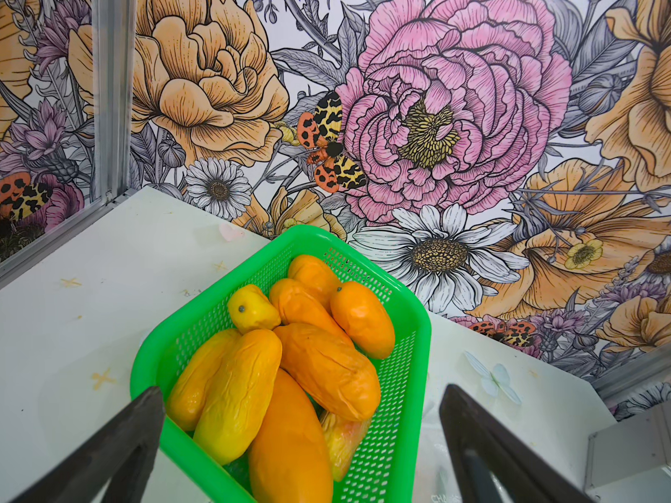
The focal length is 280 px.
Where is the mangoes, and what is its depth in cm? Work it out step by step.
Position in the image: (326, 369)
Opposite edges: (279, 326), (376, 409)
Apparent span = √((376 − 279)² + (409 − 326)²) = 128 px
True span ≈ 13.8 cm
Distance from the camera = focal length × true span / apparent span = 280 × 13.8 / 128 = 30.2 cm
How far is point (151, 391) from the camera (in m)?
0.09
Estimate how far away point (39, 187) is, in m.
0.39
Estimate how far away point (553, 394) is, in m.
0.60
